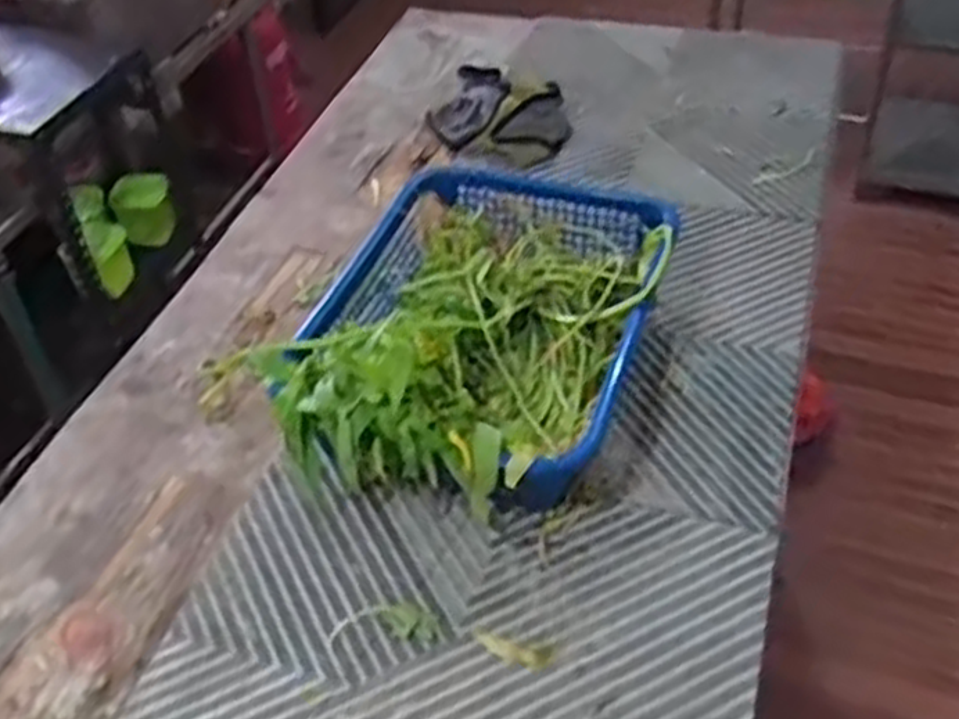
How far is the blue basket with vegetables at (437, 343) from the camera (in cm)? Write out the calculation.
Endpoints: (249, 354), (634, 354)
Physical size ≈ 31.5 cm
Apparent size = 634 - 249 = 385 px
Focal length ≈ 1030 px
Depth = focal length × physical size / apparent size = 1030 × 31.5 / 385 = 84.3 cm
